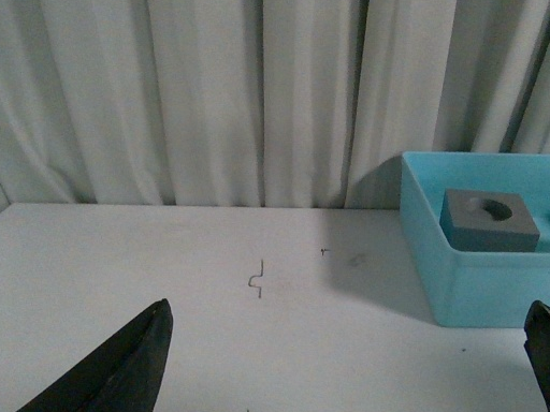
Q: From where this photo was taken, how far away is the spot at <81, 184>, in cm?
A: 67cm
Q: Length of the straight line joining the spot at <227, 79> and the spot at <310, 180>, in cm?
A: 19cm
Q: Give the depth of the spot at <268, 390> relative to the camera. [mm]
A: 386mm
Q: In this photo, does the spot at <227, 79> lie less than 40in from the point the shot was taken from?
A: yes
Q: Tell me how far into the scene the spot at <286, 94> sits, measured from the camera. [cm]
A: 55cm
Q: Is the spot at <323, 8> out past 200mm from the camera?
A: yes
